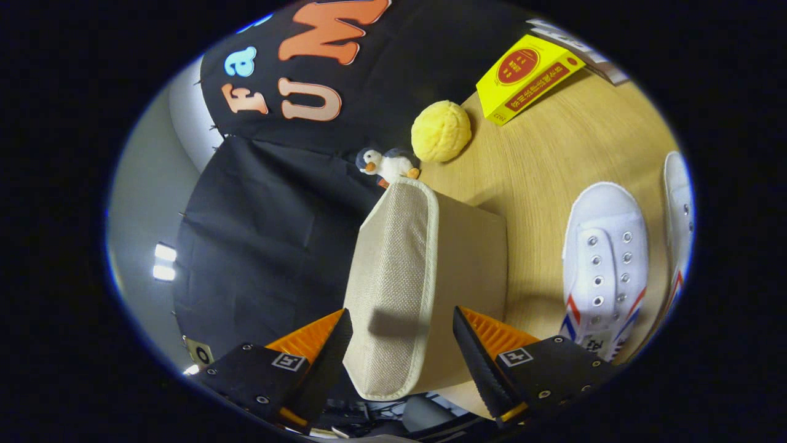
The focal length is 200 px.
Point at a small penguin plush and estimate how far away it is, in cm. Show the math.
Pixel: (391, 165)
Edge pixels: (358, 168), (417, 168)
Apparent size = 417 − 358 = 59 px
Physical size ≈ 19.0 cm
Depth = focal length × physical size / apparent size = 200 × 19.0 / 59 = 64.4 cm
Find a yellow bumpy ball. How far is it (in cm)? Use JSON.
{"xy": [441, 127], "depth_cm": 35.8}
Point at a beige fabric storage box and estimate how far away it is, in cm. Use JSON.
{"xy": [430, 262], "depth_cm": 16.3}
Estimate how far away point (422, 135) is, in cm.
39.2
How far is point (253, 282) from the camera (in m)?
0.77
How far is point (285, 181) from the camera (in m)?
0.94
